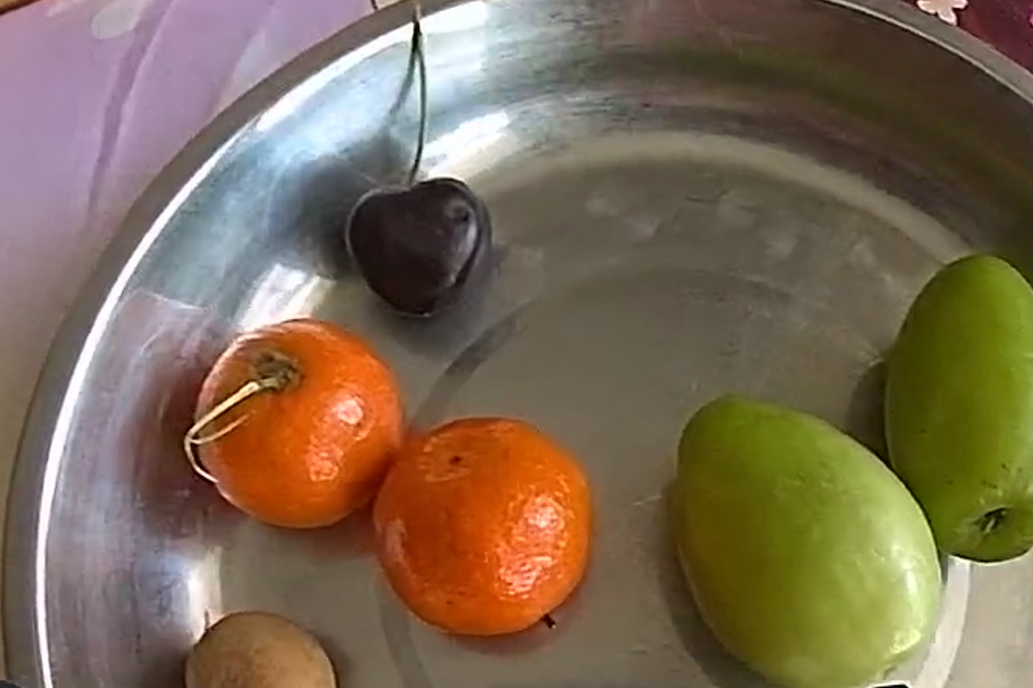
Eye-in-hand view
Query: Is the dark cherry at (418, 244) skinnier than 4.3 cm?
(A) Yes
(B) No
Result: A
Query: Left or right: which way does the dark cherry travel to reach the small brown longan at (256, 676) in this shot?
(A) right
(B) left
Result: B
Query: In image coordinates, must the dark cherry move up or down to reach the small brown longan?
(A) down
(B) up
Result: A
